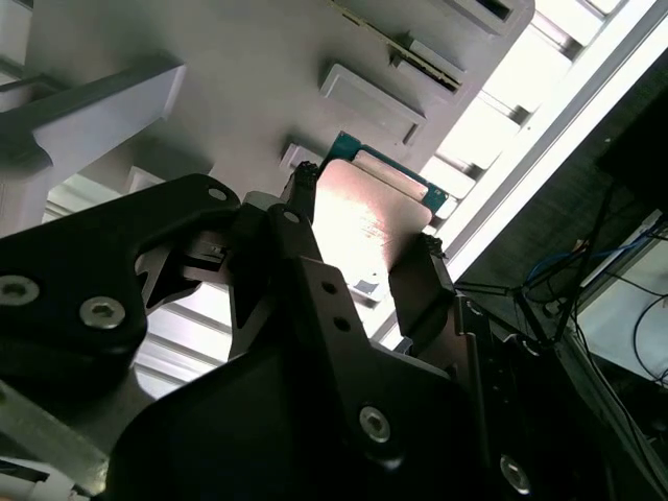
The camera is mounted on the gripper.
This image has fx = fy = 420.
What's the distance to the grey parts fixture at (241,73) from the camera position (inches)? -> roughly 8.6 inches
Which has the larger depth value, the spot at (157,329) or the spot at (625,42)? -> the spot at (157,329)
Between the spot at (223,376) and the spot at (362,147), which is nearer the lens? -> the spot at (223,376)
Checking: how far is the spot at (423,210) from my camera right now (inches)? -> roughly 5.6 inches
If I'm looking through this camera, how far away is the spot at (619,57) (inches)? -> roughly 8.5 inches
Compute the depth of the spot at (609,66) in camera coordinates. I need it in inches. -> roughly 8.6 inches
